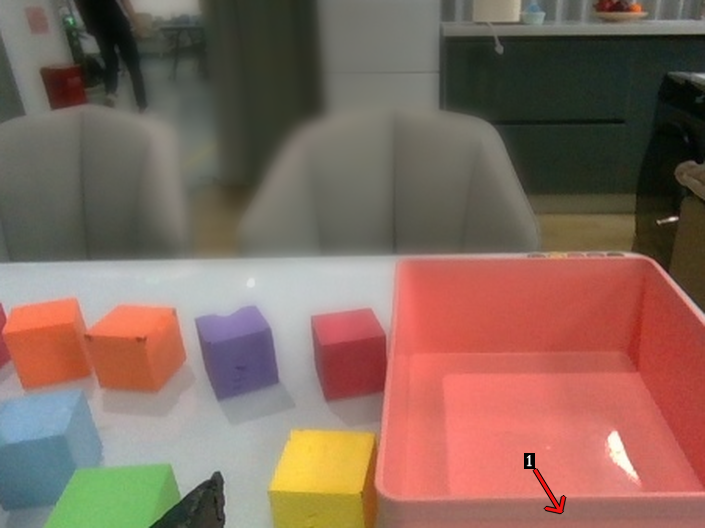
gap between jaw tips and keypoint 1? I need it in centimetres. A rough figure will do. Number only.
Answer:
24
